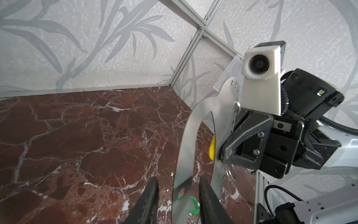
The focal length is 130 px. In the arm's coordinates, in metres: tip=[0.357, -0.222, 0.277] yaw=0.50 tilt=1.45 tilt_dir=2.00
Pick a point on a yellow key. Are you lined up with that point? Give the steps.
Yellow key: at (212, 148)
Spot straight below the gripper: (177, 184)
Error right in the image ~ 0.029 m
Error up in the image ~ 0.031 m
Image right, in the arm's axes = (cos(yaw), sin(yaw)) = (cos(0.50), sin(0.50)) = (0.878, 0.479)
Image up, in the arm's axes = (-sin(yaw), cos(yaw)) = (-0.479, 0.878)
Move = error right * image right + error up * image up = 0.029 * (0.878, 0.479) + 0.031 * (-0.479, 0.878) = (0.011, 0.041) m
New position = tip + move = (0.357, -0.222) + (0.011, 0.041) = (0.368, -0.181) m
Distance to move = sqrt(0.011**2 + 0.041**2) = 0.042 m
Lined up (within 0.02 m)? 0.042 >= 0.02, so no
